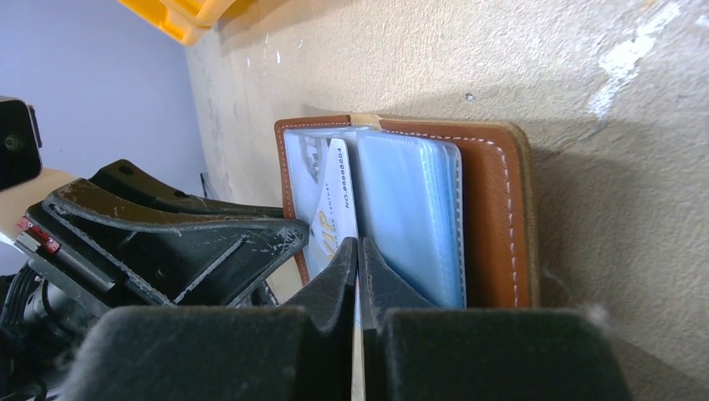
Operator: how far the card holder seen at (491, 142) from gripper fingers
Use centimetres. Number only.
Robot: 8.1
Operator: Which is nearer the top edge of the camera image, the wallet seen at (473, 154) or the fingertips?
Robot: the wallet seen at (473, 154)
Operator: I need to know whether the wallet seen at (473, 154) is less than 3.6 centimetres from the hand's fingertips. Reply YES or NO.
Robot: NO
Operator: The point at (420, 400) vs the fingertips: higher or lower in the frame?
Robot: lower
